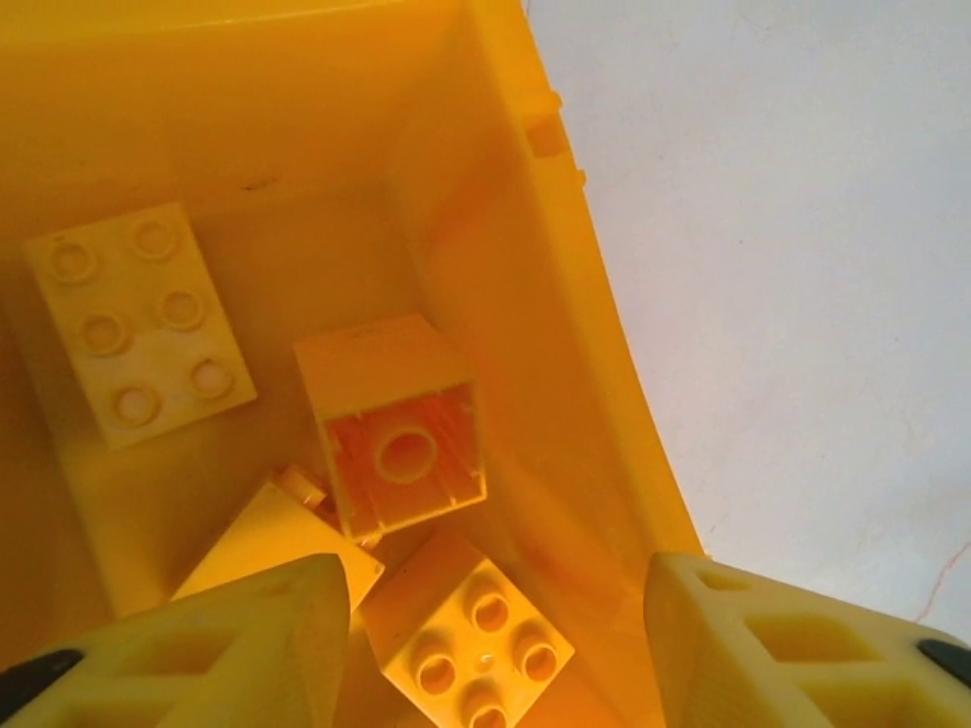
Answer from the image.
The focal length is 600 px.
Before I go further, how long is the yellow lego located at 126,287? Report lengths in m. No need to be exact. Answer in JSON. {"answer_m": 0.05}
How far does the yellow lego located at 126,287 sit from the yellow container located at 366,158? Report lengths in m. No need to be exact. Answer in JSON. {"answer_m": 0.06}
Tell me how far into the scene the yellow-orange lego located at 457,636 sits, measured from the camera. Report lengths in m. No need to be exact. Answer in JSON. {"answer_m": 0.13}
